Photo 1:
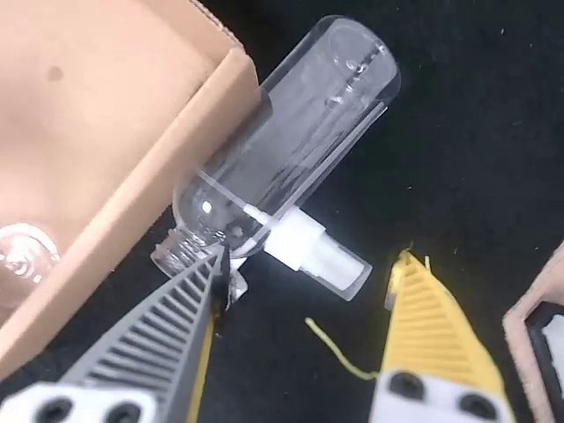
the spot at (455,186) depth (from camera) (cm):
19
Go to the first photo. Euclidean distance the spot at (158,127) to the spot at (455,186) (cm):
15
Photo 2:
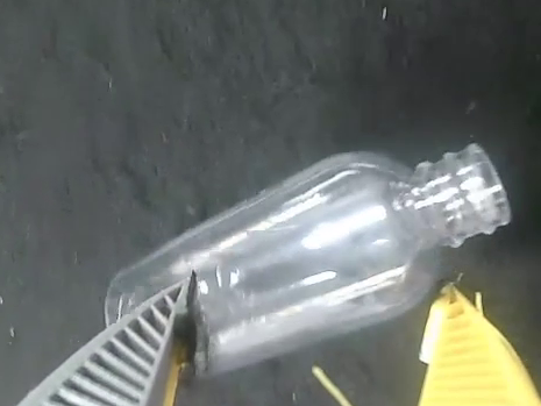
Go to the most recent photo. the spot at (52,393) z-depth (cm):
9
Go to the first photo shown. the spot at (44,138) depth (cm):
21
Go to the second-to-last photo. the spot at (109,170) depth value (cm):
20
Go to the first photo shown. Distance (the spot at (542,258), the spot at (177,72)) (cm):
20
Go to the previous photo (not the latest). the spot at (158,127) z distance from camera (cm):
20
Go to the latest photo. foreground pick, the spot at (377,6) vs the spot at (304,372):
spot at (377,6)
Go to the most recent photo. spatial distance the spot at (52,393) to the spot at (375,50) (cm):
13
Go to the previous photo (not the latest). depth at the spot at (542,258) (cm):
19
